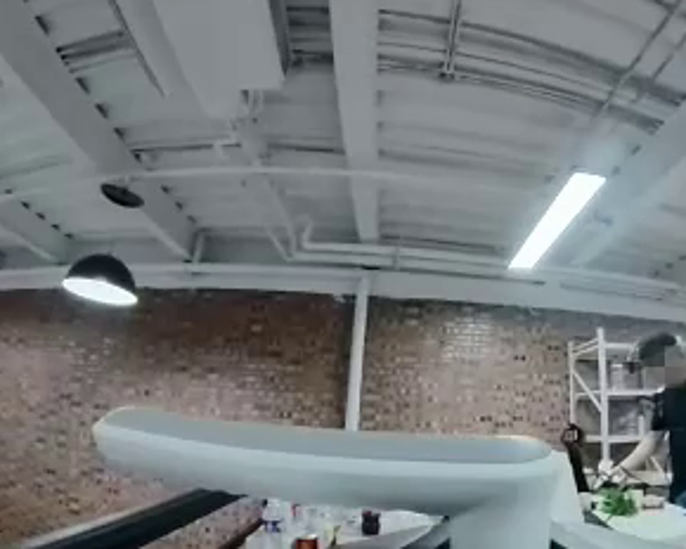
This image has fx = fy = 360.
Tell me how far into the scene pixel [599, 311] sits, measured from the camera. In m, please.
3.25

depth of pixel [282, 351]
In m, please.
3.50

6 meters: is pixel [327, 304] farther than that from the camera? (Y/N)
N

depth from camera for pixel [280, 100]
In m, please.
2.33

